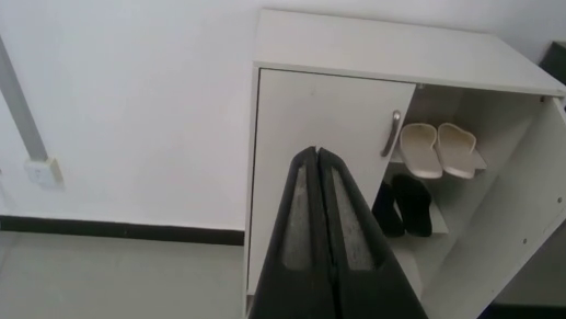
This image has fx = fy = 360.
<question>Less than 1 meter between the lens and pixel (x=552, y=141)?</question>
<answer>yep</answer>
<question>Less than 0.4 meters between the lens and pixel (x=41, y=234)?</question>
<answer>nope</answer>
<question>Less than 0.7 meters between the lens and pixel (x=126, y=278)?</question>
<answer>nope</answer>
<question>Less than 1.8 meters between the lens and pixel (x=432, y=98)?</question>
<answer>yep</answer>
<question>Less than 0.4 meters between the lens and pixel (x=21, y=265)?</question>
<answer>nope</answer>
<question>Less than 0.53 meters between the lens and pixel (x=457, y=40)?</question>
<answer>nope</answer>
